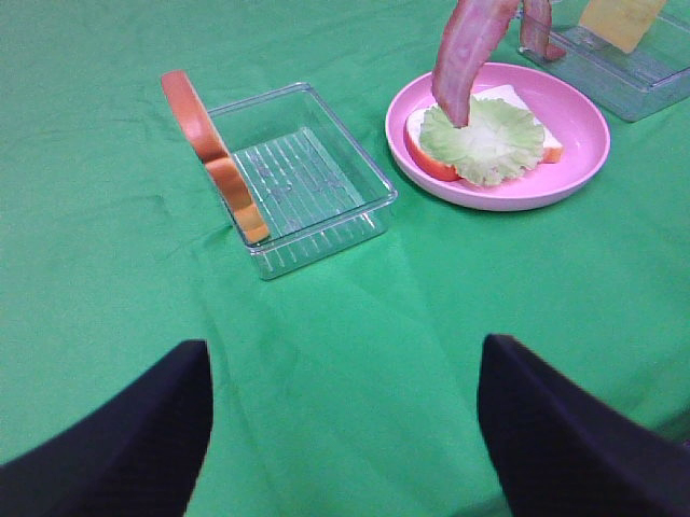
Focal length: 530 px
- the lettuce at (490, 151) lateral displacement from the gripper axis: Right 14.3 centimetres.
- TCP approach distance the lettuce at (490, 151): 38.8 centimetres.
